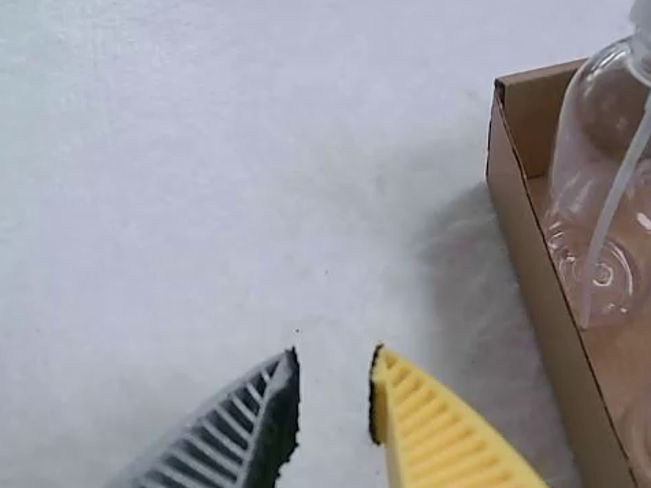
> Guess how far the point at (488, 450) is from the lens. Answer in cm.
10.6 centimetres.
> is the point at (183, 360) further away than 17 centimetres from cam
Yes.
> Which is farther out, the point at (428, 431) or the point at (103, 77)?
The point at (103, 77).
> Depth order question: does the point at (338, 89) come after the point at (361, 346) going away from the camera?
Yes.
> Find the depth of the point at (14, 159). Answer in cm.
32.7 centimetres.
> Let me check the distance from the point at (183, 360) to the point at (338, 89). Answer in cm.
16.0 centimetres.
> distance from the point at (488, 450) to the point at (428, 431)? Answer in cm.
1.1 centimetres.
